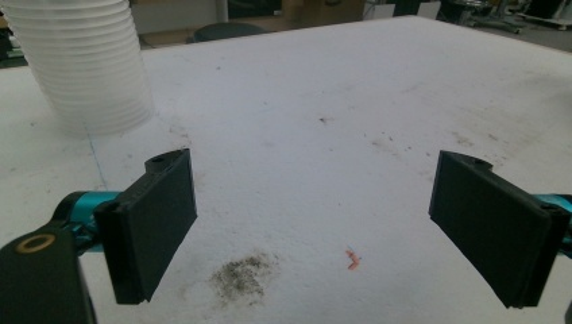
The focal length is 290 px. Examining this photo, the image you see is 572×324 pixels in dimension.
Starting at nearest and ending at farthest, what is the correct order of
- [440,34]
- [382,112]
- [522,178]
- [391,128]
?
[522,178] < [391,128] < [382,112] < [440,34]

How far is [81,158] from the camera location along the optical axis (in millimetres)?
197

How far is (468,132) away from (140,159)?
266mm

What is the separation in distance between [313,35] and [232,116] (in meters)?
0.287

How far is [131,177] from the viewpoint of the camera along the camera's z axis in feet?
0.611

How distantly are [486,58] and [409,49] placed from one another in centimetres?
11.1

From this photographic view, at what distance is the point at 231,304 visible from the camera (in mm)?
126

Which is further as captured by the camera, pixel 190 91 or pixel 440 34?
pixel 440 34

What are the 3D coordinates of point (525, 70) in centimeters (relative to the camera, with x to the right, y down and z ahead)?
(32.6, -12.4, 39.6)

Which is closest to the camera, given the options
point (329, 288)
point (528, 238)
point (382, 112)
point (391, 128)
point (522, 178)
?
point (528, 238)

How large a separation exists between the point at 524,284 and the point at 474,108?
0.276 meters

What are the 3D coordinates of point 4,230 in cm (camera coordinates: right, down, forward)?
(-14.5, 3.5, 15.0)

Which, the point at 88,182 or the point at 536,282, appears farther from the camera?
the point at 88,182

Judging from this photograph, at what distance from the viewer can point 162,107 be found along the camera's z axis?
25.9 cm

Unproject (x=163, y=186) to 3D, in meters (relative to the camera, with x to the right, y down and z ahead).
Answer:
(-0.034, 0.007, 0.081)

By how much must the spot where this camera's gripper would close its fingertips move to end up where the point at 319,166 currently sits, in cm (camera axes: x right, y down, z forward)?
(1.3, -0.4, 9.2)

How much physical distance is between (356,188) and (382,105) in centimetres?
12.8

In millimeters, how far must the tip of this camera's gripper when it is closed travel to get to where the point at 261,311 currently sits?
61

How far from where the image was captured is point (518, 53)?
1.512ft

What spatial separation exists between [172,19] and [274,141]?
1.840 metres

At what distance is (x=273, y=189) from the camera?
18.5 centimetres

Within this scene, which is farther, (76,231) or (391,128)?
(391,128)

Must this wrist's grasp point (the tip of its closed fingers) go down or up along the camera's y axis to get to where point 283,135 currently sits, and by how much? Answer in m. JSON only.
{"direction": "up", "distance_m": 0.028}

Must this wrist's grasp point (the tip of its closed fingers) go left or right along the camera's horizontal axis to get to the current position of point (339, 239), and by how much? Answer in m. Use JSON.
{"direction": "right", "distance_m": 0.019}

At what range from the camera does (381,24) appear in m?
0.562

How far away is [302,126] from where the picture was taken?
0.246 meters

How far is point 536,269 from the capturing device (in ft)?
0.213
